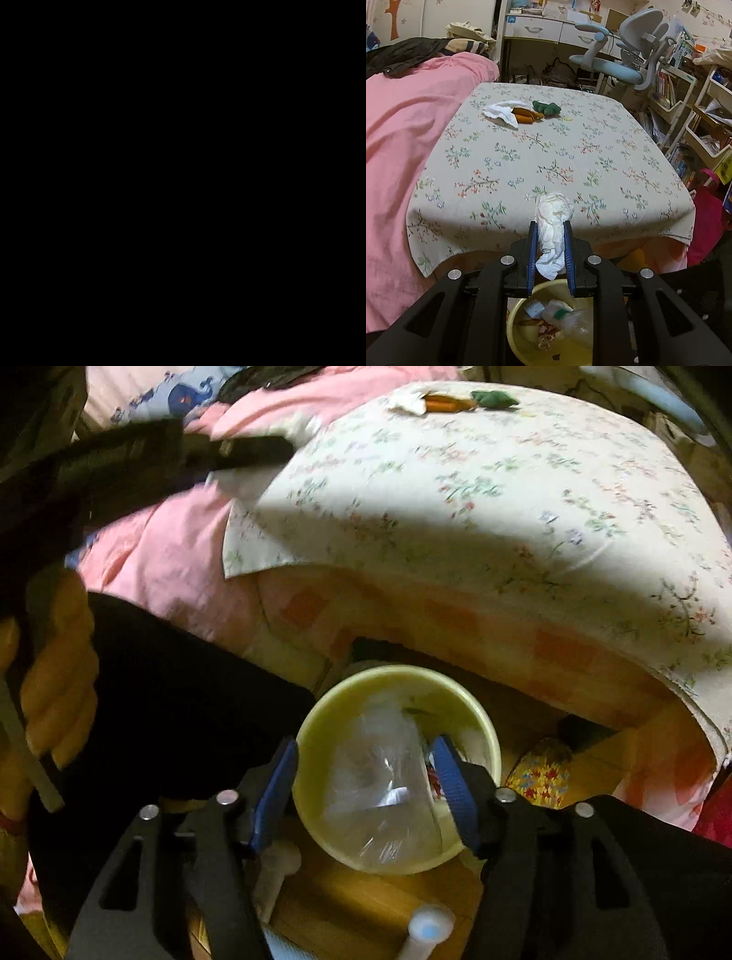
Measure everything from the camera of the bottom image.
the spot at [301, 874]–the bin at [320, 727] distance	38 centimeters
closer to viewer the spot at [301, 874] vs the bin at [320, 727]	the bin at [320, 727]
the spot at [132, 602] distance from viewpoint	20 centimeters
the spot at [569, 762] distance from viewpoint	37 centimeters
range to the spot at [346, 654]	50 centimeters
